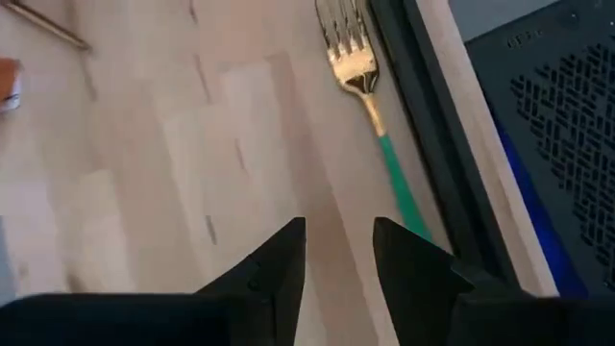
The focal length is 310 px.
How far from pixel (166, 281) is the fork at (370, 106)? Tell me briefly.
Estimated: 15.7 cm.

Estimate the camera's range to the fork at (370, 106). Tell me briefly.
Estimated at 17.5 cm.

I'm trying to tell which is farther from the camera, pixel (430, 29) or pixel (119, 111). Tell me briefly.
Pixel (119, 111), it's more distant.

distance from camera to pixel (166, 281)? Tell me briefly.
Somewhere near 18.5 cm.

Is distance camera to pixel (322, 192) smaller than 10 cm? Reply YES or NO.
NO

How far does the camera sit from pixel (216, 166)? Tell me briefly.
Estimated at 18.6 cm.

